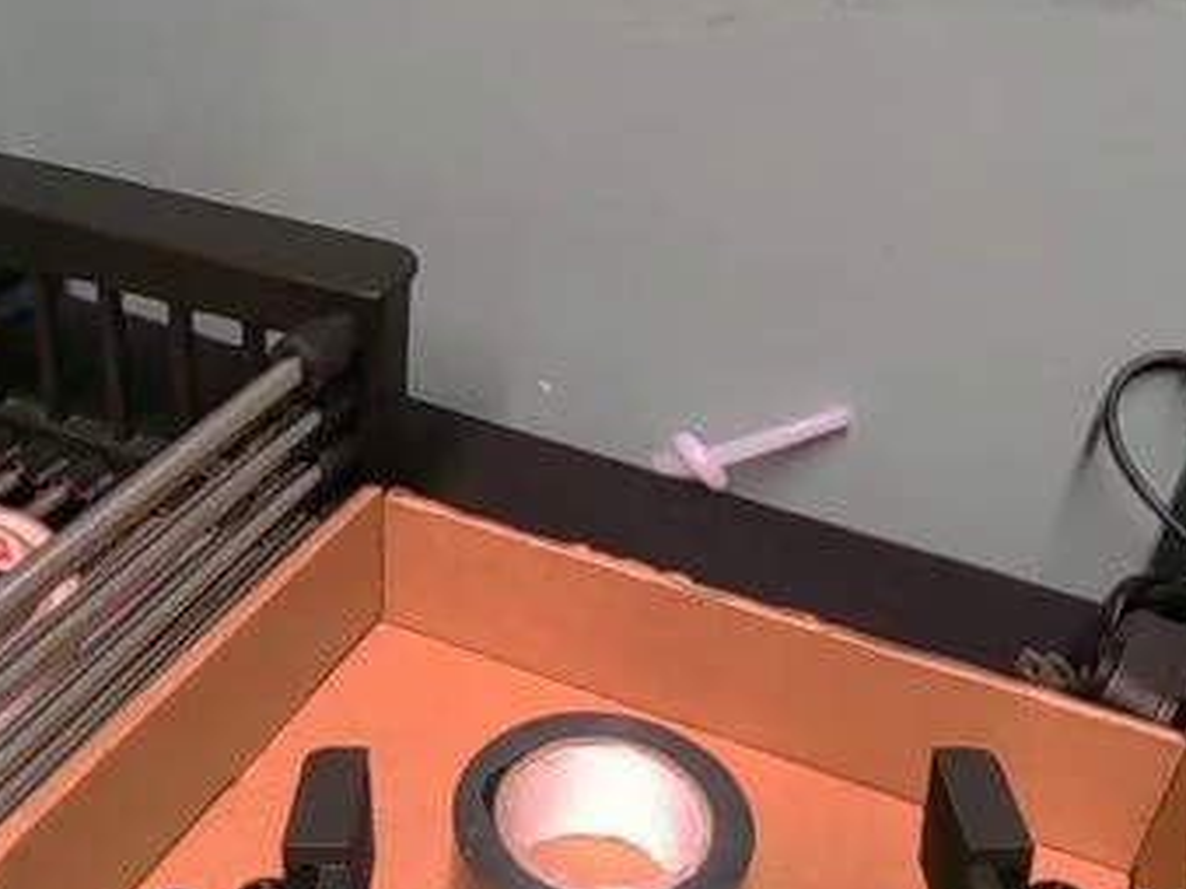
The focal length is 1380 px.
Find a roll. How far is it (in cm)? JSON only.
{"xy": [606, 838], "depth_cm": 30.0}
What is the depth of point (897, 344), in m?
0.40
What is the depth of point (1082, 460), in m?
0.39
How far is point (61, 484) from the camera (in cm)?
38.4
